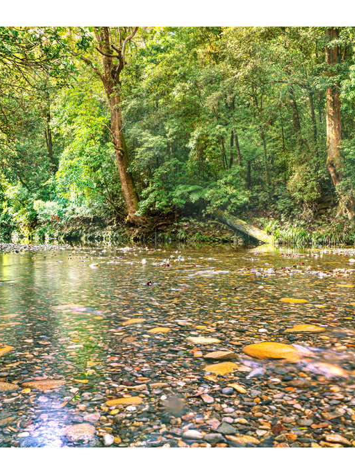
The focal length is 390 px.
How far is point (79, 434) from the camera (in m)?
1.467
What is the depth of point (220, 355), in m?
2.275
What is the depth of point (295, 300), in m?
3.896
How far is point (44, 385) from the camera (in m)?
1.902
